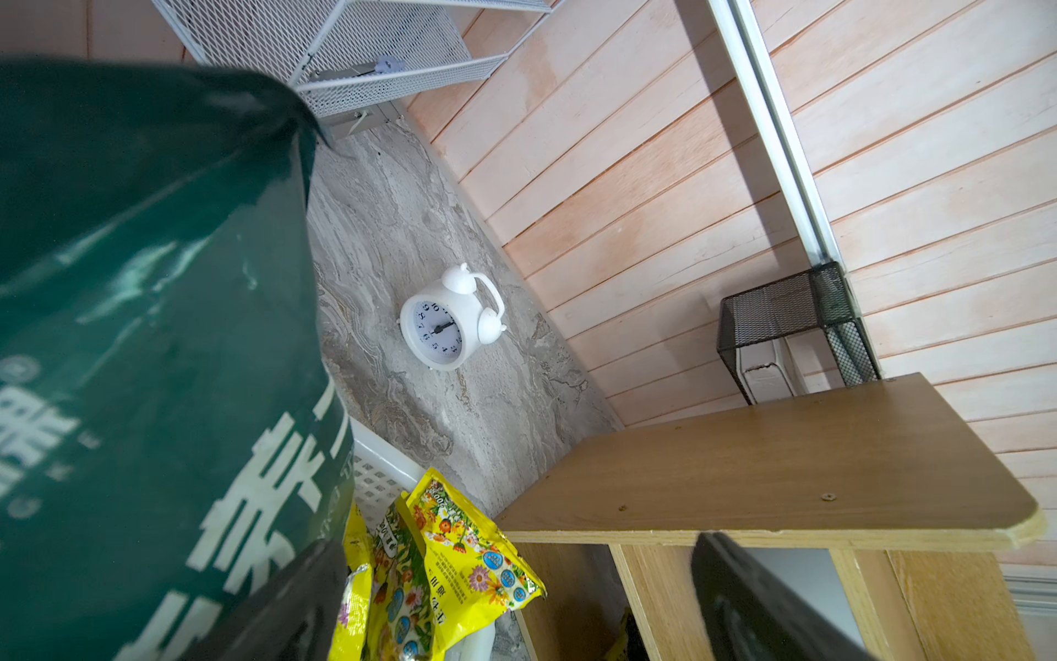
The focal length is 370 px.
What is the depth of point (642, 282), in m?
0.574
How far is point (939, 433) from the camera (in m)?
0.260
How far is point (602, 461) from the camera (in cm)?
45.9
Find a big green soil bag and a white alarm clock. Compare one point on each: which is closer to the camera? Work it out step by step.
Big green soil bag: pixel (108, 237), depth ≈ 5.8 cm
White alarm clock: pixel (446, 322), depth ≈ 38.8 cm
Compare the depths: 5.8 < 38.8
Closer to the camera: big green soil bag
